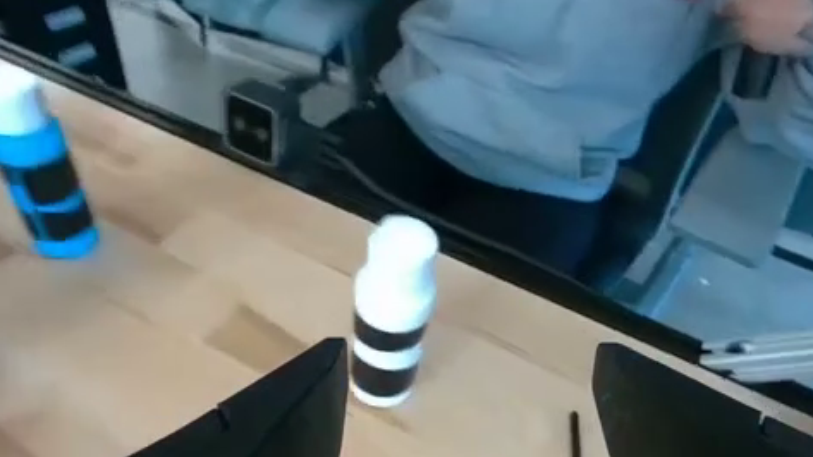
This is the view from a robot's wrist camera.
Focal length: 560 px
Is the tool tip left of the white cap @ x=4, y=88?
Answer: no
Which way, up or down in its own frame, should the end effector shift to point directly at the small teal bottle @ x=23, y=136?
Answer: Move up.
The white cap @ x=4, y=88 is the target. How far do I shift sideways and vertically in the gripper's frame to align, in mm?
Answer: It's 202 millimeters left and 52 millimeters up.
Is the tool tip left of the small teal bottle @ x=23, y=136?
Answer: no
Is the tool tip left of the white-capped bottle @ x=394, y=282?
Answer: no
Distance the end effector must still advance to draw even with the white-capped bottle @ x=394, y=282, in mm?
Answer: It's 106 millimeters.
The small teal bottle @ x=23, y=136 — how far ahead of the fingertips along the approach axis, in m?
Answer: Roughly 0.171 meters ahead of the tips.
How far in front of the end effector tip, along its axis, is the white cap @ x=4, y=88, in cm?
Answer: 16.7 centimeters forward.
